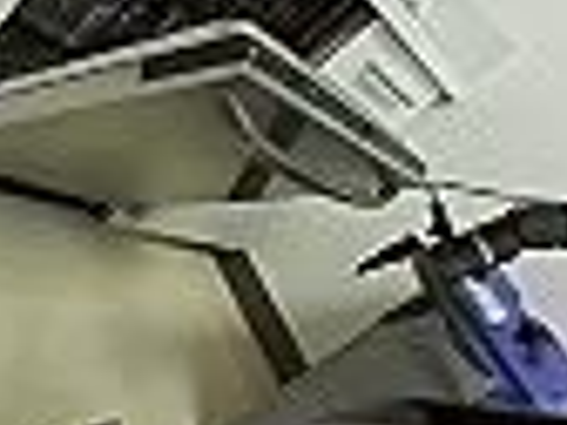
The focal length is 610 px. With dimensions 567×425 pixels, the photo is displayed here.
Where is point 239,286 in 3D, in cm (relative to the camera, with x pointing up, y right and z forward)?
(-22.8, -13.9, 189.9)

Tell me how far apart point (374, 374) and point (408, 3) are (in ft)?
3.300

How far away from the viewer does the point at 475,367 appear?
1.094m

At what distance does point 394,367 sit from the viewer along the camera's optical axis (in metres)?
1.163

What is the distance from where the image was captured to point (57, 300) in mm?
1249

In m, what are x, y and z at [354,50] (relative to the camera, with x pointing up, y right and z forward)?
(0.313, 0.133, 1.198)

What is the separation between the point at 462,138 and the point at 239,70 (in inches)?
41.73

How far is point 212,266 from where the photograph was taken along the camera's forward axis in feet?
6.259

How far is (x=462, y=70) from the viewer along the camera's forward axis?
166.7cm

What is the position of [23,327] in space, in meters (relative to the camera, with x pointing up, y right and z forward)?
(-0.221, -0.498, 1.131)

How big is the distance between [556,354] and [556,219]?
1.422 feet

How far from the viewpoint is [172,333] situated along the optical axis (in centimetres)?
151.8

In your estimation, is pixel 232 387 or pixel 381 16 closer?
pixel 381 16

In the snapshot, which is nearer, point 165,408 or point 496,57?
point 165,408

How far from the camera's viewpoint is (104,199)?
51.77 inches

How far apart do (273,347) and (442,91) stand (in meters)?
0.860

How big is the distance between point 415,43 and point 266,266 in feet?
2.849

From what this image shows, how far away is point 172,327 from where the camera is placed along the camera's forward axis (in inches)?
60.36

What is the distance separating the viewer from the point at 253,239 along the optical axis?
1.834 metres

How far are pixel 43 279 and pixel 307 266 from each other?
0.826 m
